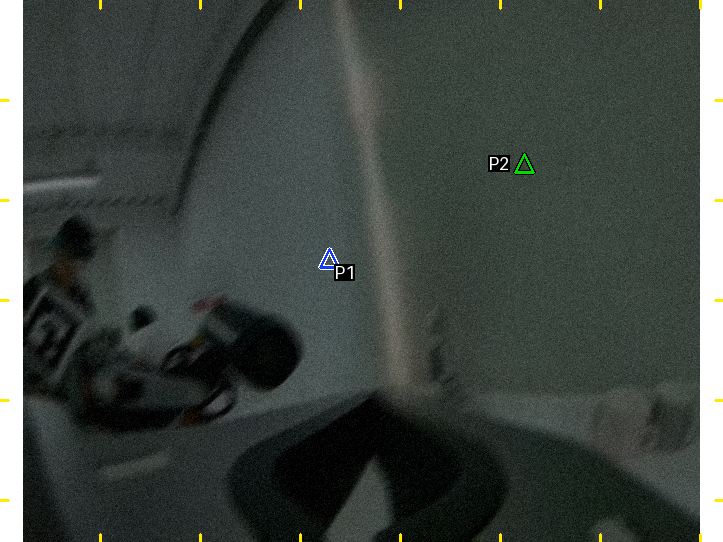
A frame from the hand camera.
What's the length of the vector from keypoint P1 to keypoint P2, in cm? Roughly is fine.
55
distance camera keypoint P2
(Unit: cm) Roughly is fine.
41
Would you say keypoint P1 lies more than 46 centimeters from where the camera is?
Yes.
